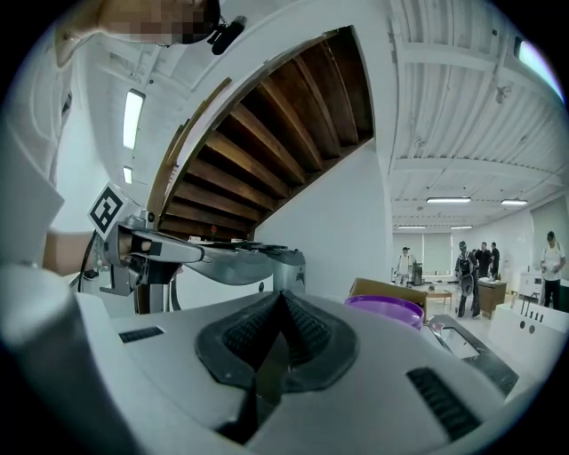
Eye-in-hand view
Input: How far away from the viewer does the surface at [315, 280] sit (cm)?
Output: 147 cm
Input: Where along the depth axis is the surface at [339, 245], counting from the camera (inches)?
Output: 55 in
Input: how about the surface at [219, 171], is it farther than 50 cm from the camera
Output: yep
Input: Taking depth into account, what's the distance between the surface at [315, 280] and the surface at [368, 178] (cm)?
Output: 134 cm
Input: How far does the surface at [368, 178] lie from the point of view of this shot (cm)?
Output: 137 cm
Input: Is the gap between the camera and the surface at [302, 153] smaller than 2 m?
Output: yep
